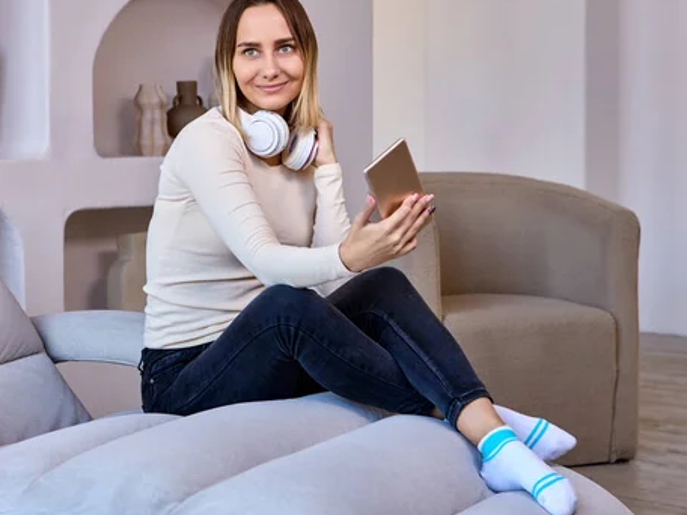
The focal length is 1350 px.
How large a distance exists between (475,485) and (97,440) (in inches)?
24.0

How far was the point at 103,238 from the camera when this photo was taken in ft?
13.7

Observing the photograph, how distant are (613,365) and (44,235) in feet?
5.26

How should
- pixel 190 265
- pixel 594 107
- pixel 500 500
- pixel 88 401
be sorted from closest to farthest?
pixel 500 500 < pixel 190 265 < pixel 88 401 < pixel 594 107

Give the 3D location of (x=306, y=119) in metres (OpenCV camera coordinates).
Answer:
(-0.07, -0.27, 2.65)

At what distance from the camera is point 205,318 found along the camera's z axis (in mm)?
2579

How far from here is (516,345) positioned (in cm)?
361

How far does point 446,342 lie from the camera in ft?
7.74

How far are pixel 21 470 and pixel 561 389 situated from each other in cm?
197

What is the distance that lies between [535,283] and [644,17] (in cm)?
234

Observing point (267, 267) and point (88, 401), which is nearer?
point (267, 267)

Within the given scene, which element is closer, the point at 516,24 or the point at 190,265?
the point at 190,265

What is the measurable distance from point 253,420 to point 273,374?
23 centimetres

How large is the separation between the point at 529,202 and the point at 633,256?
1.14 feet

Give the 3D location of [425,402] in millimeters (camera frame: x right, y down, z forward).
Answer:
(146, 258, 2389)

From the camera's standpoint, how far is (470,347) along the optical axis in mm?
3548

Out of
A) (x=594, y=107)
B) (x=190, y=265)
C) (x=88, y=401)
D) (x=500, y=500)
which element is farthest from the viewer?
(x=594, y=107)

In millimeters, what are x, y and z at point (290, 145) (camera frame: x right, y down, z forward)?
(-104, -219, 2625)

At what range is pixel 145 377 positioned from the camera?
2603mm

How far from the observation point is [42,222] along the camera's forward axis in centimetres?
357

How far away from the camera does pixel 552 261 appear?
389 cm

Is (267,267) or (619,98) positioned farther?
(619,98)

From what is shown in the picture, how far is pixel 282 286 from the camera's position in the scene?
236 cm
